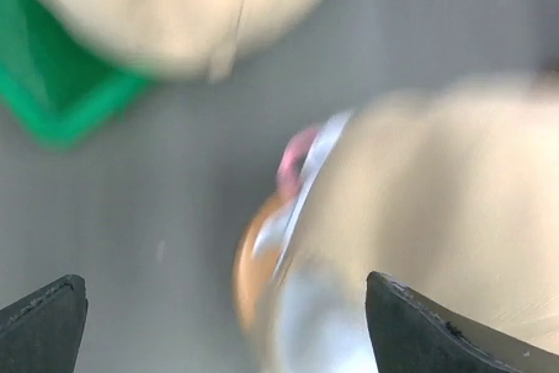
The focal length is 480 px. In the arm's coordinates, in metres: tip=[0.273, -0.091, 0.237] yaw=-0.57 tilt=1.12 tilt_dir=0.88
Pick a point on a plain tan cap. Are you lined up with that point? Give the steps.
Plain tan cap: at (174, 1)
Going straight down, the gripper lands at: (158, 316)
Offset right in the picture ≈ -0.012 m, after correcting for the viewing angle (in raw pixels, the point is right of the landing spot)
Offset up in the picture ≈ 0.142 m
Picture right, in the arm's axes = (cos(yaw), sin(yaw)) = (cos(-0.57), sin(-0.57)) = (0.842, -0.540)
Picture up, in the arm's axes = (-sin(yaw), cos(yaw)) = (0.540, 0.842)
Move = offset right × picture right + offset up × picture up = -0.012 × (0.842, -0.540) + 0.142 × (0.540, 0.842) = (0.067, 0.126) m
New position = tip + move = (0.273, -0.091) + (0.067, 0.126) = (0.340, 0.035) m
Length of the move = √(0.067² + 0.126²) = 0.143 m
Lined up (within 0.02 m)? 0.143 ≥ 0.02, so no
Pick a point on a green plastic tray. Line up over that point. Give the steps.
Green plastic tray: at (62, 90)
Going straight down, the gripper lands at: (158, 316)
Offset right in the picture ≈ -0.079 m
Offset up in the picture ≈ 0.166 m
Picture right, in the arm's axes = (cos(yaw), sin(yaw)) = (cos(-0.57), sin(-0.57)) = (0.842, -0.540)
Picture up, in the arm's axes = (-sin(yaw), cos(yaw)) = (0.540, 0.842)
Move = offset right × picture right + offset up × picture up = -0.079 × (0.842, -0.540) + 0.166 × (0.540, 0.842) = (0.023, 0.182) m
New position = tip + move = (0.273, -0.091) + (0.023, 0.182) = (0.296, 0.091) m
Length of the move = √(0.023² + 0.182²) = 0.183 m
Lined up to begin with (within 0.02 m)? 0.183 ≥ 0.02, so no
